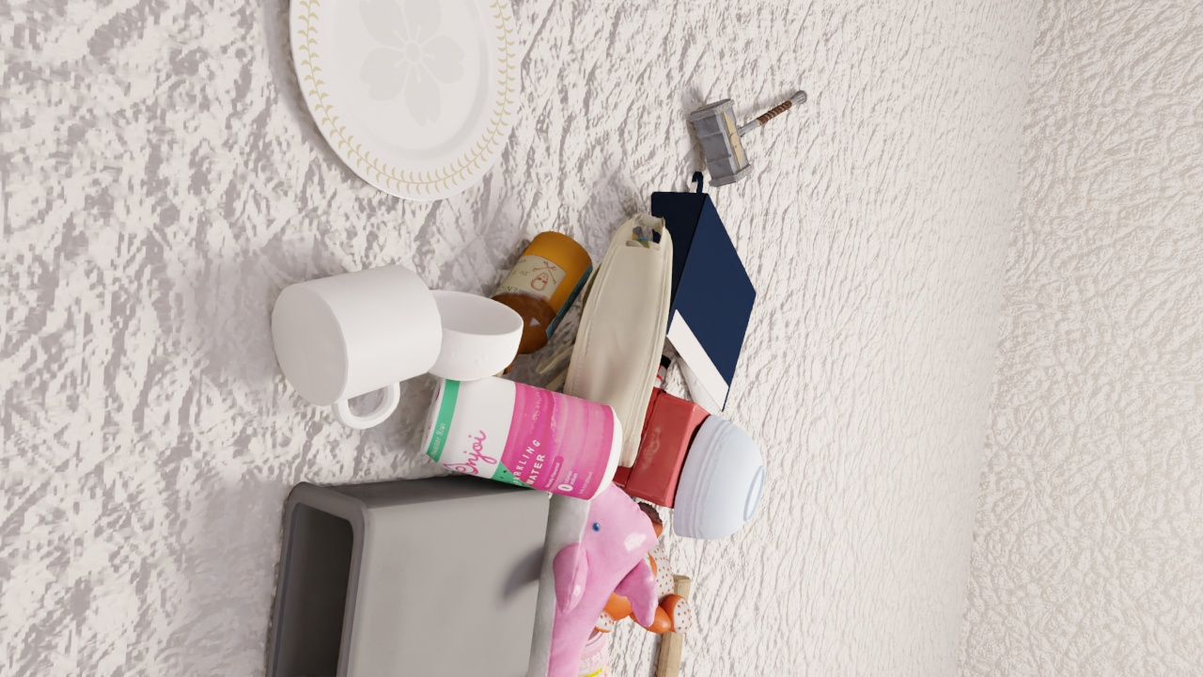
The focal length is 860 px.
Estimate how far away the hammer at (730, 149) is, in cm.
118.0
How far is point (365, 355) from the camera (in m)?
0.62
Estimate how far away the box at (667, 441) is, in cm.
101.7
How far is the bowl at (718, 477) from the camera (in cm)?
100.2
